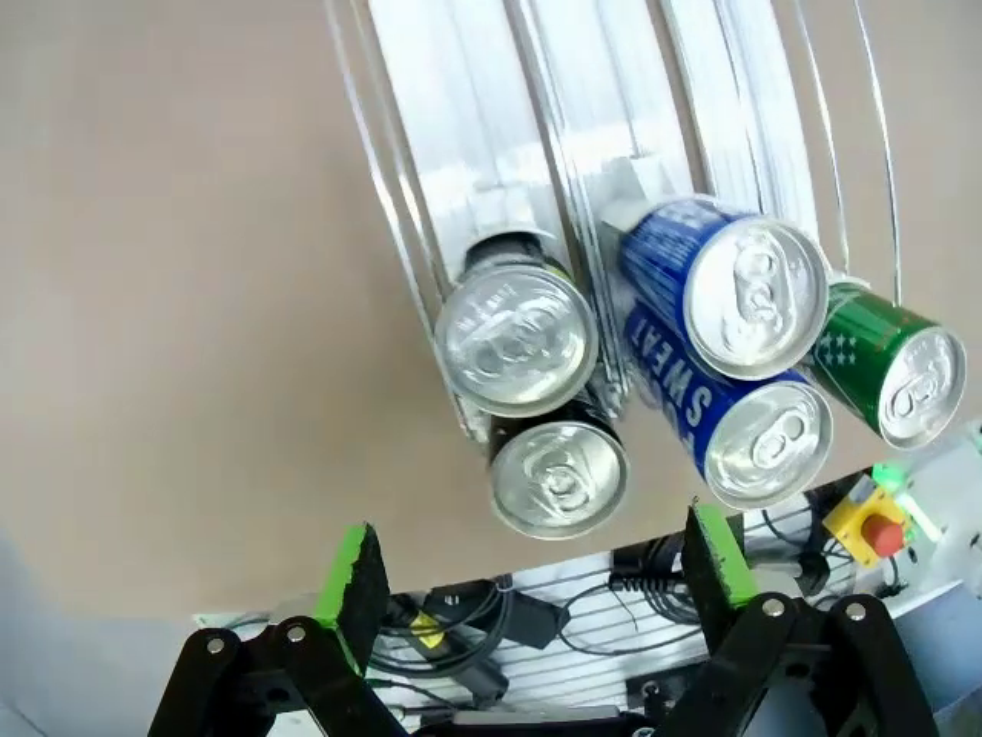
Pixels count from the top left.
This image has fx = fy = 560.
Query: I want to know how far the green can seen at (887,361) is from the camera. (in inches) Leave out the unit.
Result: 6.6
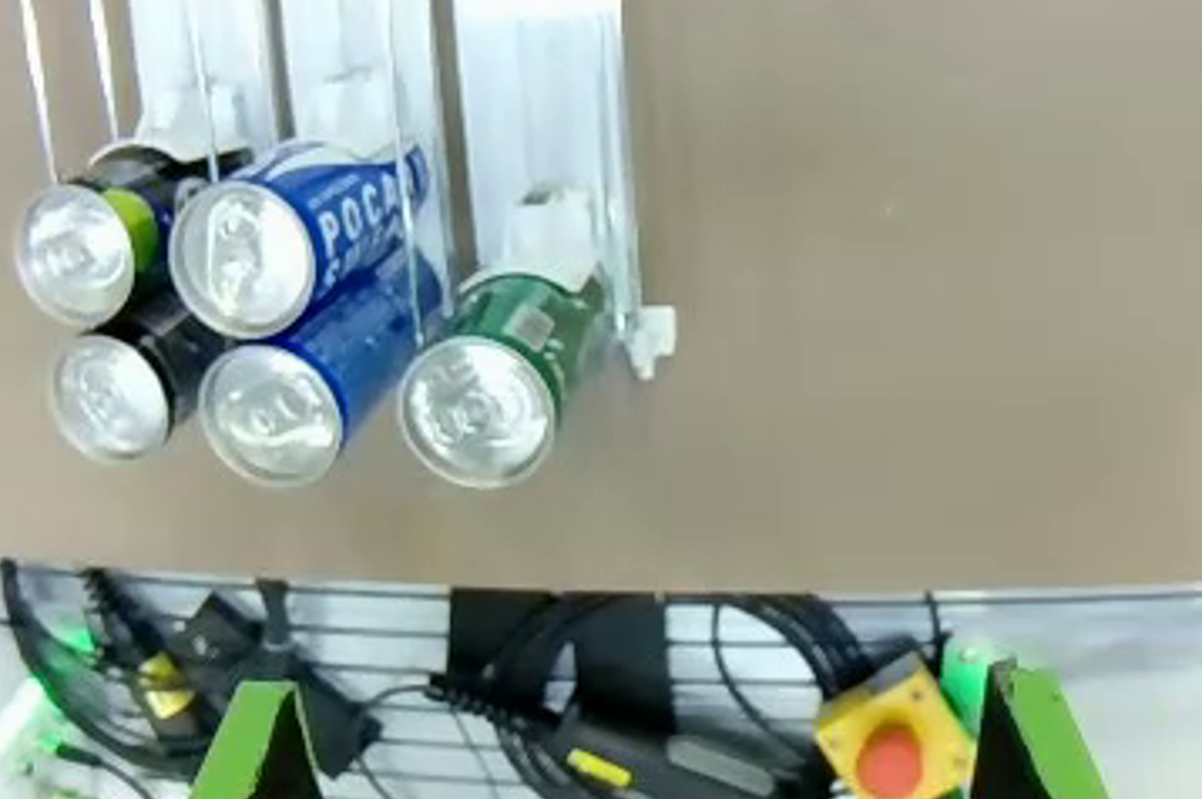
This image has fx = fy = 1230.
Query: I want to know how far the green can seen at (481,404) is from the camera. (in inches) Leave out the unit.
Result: 15.2
